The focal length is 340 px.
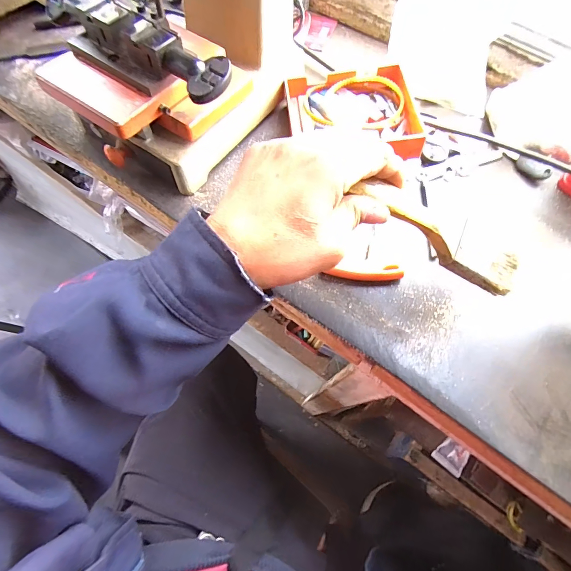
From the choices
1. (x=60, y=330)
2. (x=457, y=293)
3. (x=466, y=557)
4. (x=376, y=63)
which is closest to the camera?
(x=60, y=330)

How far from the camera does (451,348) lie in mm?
296

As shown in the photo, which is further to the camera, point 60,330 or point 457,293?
point 457,293

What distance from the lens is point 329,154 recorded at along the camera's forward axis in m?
0.195

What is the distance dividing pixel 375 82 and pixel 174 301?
1.152 ft

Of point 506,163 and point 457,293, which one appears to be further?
point 506,163

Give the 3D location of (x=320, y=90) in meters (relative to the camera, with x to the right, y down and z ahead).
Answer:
(0.040, -0.222, 0.391)

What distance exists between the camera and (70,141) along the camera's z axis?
0.381 metres

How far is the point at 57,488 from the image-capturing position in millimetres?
211

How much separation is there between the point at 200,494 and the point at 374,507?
0.668m

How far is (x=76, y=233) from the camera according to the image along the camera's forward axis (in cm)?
122.1

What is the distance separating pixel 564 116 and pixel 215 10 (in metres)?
0.386

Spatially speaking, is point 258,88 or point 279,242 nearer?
point 279,242

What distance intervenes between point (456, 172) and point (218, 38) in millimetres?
299

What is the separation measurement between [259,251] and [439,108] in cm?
36.2

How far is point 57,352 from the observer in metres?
0.184

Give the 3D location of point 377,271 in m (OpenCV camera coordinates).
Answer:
(0.083, -0.013, 0.311)

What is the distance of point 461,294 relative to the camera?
1.043 feet

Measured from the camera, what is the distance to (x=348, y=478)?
0.951 m

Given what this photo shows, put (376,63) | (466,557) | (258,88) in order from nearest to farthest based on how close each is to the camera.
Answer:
(258,88) < (376,63) < (466,557)

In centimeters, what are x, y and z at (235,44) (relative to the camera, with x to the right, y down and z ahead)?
(-5.4, -26.0, 37.0)

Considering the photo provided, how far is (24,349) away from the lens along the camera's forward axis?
21.6 centimetres

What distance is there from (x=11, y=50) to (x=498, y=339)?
668 mm
